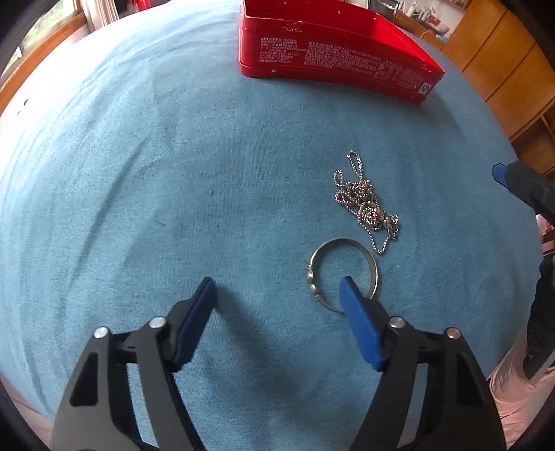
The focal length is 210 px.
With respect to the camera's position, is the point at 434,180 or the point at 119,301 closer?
the point at 119,301

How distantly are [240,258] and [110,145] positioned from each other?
154 millimetres

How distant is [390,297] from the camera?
133 millimetres

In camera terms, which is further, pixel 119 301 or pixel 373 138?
pixel 373 138

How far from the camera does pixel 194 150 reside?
14.1cm

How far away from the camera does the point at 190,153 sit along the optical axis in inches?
5.50

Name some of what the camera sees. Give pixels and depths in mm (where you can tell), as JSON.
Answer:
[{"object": "silver bangle", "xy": [312, 278]}, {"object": "red tin", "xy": [333, 59], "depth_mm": 158}, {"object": "blue cloth", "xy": [138, 173], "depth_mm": 130}, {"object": "tangled bead chain", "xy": [368, 205]}]

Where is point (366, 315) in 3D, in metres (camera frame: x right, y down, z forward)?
(0.038, 0.037, 0.081)

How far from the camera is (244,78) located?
17.1cm

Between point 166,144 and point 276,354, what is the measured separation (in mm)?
166

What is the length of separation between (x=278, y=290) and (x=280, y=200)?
2.27 inches

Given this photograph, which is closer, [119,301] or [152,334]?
[152,334]

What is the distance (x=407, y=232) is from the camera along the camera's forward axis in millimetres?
150

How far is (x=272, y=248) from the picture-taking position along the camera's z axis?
0.13m

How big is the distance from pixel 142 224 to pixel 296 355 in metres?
0.13

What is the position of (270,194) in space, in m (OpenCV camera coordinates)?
(-0.005, -0.023, 0.141)

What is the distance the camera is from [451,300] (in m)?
0.14

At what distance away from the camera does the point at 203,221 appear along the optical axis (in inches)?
5.10
